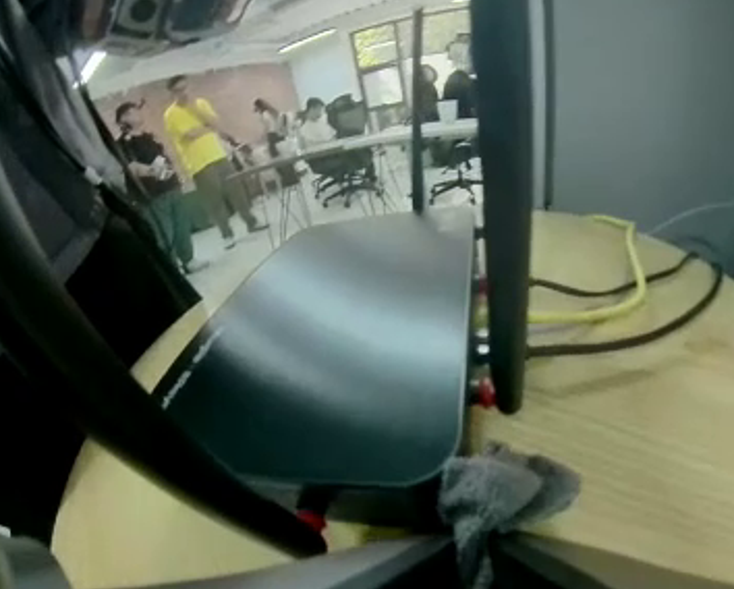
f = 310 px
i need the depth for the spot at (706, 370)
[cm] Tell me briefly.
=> Measured from the camera, the spot at (706, 370) is 10.7 cm away.
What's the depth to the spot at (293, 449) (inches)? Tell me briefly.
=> The camera sees the spot at (293, 449) at a depth of 4.4 in.
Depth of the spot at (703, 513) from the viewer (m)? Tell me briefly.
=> From where the picture was taken, the spot at (703, 513) is about 0.056 m away.
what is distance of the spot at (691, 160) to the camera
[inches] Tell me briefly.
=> The distance from the camera to the spot at (691, 160) is 11.7 in.
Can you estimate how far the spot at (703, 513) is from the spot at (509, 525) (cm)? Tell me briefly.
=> The distance separating the spot at (509, 525) and the spot at (703, 513) is roughly 9.3 cm.
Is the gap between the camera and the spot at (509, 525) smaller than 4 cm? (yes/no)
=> No.
